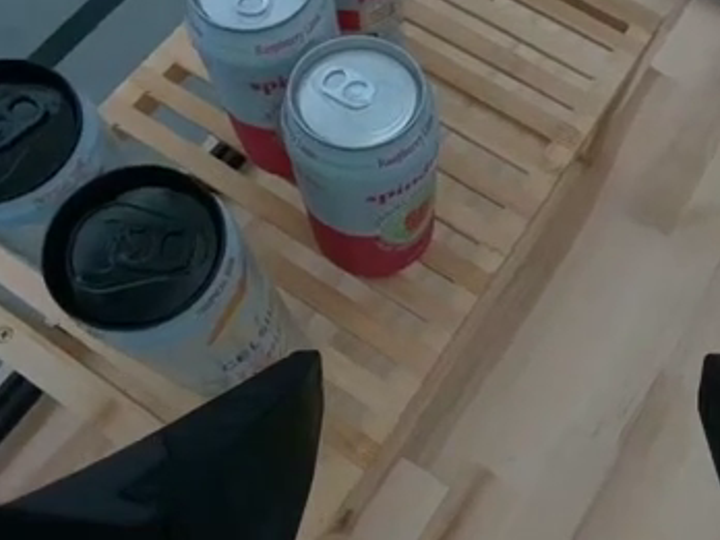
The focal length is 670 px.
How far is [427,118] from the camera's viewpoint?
0.872ft

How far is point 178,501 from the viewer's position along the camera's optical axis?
65 millimetres

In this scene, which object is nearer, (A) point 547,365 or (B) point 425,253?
(B) point 425,253

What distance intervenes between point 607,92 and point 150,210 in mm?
294

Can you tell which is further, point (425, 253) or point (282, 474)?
point (425, 253)

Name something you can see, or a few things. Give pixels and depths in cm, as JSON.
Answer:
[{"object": "shelf", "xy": [563, 79], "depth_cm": 40.4}]

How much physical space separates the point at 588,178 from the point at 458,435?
24.6 cm

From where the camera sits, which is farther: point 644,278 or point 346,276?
point 644,278

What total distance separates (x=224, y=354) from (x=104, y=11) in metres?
1.76

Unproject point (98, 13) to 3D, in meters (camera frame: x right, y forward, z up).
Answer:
(-0.639, 1.766, 0.637)

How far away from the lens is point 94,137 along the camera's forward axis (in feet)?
0.78

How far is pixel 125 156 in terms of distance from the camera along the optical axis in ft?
0.83

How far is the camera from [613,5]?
0.42m

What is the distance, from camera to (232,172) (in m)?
0.40

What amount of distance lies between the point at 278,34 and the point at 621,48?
0.24 metres

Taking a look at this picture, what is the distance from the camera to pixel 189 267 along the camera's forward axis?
211 mm

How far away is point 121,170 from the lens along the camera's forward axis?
8.77 inches

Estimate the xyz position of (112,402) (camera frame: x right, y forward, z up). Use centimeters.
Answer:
(-12.0, 35.2, -6.6)
